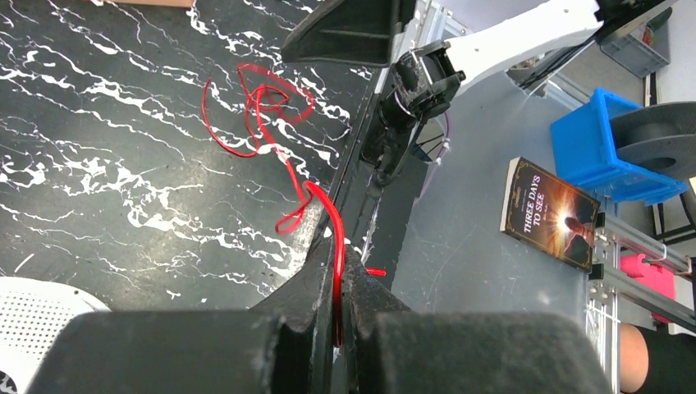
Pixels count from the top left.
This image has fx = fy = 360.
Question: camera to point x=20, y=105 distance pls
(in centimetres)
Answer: 39.9 centimeters

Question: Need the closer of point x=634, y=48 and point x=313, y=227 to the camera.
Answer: point x=313, y=227

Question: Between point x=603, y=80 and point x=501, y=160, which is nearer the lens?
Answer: point x=501, y=160

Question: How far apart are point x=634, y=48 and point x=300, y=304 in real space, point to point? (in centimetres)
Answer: 314.3 centimeters

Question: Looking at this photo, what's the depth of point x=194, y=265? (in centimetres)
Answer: 42.1 centimeters

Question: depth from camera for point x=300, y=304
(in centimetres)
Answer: 7.9 centimeters

